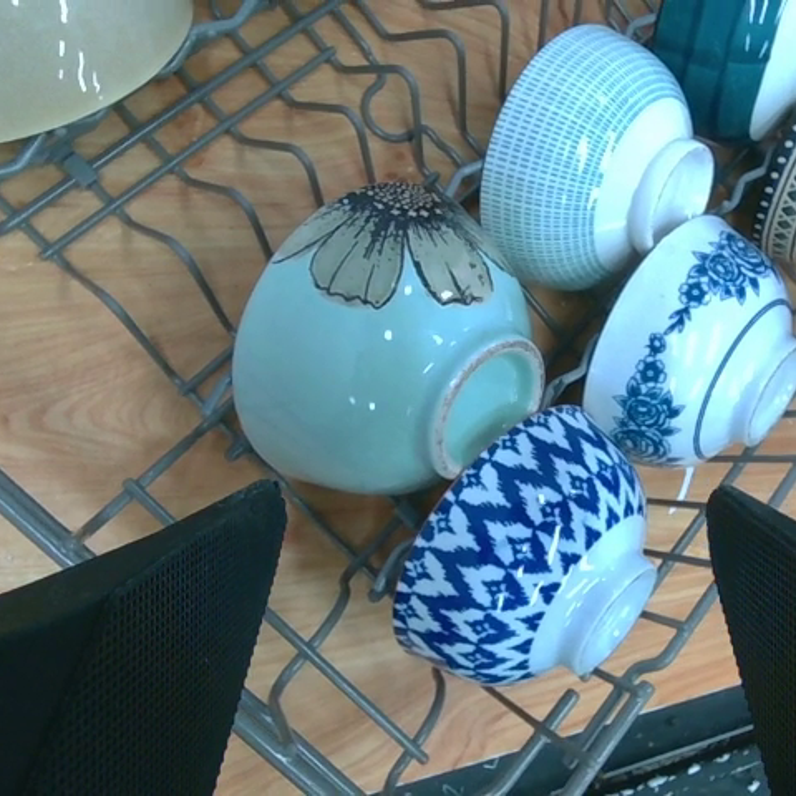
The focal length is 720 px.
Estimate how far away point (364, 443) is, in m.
0.225
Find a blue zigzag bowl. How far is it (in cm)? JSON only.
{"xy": [526, 581], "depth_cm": 22.8}
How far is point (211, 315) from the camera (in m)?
0.290
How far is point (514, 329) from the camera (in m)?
0.242
